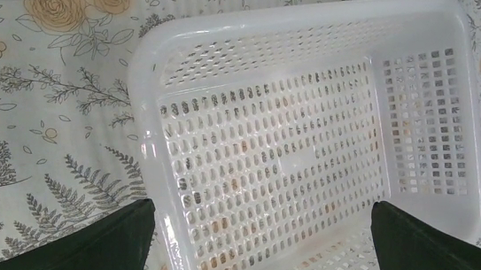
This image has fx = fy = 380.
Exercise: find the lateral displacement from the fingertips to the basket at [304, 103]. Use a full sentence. Laterally, the basket lies away from the gripper tips by 3.9 cm to the right.
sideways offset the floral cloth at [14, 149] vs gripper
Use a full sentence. To line the gripper up with the floral cloth, it needs to move 17.5 cm to the left.
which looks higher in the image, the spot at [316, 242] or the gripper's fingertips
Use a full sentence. The gripper's fingertips are higher in the image.
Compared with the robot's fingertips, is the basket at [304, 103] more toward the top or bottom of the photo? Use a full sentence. The basket at [304, 103] is closer to the top edge than the robot's fingertips.
